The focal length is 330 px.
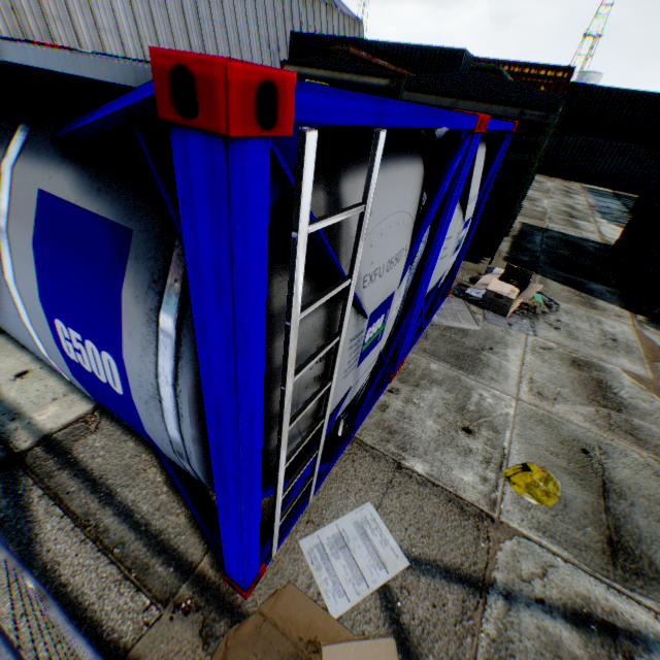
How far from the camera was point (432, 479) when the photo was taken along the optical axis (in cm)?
333

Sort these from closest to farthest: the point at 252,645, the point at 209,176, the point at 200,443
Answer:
1. the point at 209,176
2. the point at 200,443
3. the point at 252,645

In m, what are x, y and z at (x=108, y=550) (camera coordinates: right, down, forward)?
(-1.67, 1.66, 2.49)

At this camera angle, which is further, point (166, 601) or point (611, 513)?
point (611, 513)

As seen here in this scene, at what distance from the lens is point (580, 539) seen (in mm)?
3033

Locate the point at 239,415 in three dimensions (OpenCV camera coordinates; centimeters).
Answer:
(-34, 32, 123)

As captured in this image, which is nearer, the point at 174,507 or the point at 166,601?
the point at 166,601

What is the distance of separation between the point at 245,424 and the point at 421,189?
233cm

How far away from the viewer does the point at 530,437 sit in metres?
3.95

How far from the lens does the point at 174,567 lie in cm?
245

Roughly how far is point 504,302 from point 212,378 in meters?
6.15

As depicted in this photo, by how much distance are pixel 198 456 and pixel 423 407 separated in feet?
9.93

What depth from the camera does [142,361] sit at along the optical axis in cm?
158

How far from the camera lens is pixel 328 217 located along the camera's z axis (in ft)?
3.92

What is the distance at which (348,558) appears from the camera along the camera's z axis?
2656mm

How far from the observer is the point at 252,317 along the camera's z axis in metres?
1.04

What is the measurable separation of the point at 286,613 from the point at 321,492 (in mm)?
912

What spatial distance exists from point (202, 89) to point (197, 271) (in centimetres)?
46

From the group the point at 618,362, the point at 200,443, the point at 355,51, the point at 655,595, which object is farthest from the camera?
the point at 355,51

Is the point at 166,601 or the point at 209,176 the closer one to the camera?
the point at 209,176

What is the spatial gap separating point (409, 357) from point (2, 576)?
14.8ft

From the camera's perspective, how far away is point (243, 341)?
1.06 m

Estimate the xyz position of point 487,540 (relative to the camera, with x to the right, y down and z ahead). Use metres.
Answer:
(1.39, 1.86, 2.91)
